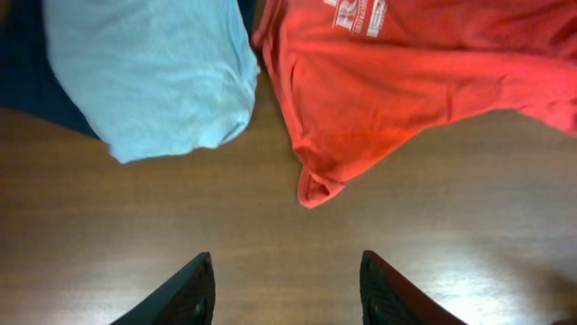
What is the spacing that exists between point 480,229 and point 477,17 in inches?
11.72

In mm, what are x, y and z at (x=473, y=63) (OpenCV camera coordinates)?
(255, -138, 402)

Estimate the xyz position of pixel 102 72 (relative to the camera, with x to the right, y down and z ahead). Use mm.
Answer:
(-187, -90, 289)

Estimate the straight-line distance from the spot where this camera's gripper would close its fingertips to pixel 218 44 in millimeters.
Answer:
271

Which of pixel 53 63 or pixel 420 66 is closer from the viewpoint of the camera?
pixel 53 63

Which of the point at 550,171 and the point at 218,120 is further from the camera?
the point at 550,171

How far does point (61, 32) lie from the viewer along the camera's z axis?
287mm

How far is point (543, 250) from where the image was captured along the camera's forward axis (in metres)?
0.411

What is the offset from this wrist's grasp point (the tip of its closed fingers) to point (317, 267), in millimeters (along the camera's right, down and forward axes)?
(39, 110, 308)

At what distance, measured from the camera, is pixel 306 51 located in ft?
1.313

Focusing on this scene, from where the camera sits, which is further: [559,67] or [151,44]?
[559,67]

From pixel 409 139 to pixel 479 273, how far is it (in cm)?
21.5

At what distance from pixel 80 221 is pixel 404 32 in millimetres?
515

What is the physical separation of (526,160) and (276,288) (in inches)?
15.53

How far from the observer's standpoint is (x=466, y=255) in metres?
0.409

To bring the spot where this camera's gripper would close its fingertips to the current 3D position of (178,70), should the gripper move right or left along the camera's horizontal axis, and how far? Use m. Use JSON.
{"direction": "left", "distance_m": 0.113}

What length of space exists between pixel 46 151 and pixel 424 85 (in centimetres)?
52.6

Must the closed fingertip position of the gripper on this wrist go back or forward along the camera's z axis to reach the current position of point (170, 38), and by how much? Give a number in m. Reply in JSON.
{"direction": "forward", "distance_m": 0.191}

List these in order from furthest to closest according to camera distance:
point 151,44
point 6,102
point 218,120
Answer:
point 6,102
point 218,120
point 151,44

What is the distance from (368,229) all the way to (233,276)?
0.647 feet

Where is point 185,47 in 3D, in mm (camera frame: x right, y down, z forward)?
(-105, -115, 291)

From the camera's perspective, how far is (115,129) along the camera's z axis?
0.311m

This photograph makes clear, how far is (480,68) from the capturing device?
403mm

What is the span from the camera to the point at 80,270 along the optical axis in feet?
1.298

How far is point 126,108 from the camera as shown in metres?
0.304

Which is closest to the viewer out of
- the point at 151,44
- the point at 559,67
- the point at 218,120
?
the point at 151,44

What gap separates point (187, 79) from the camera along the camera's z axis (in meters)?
0.303
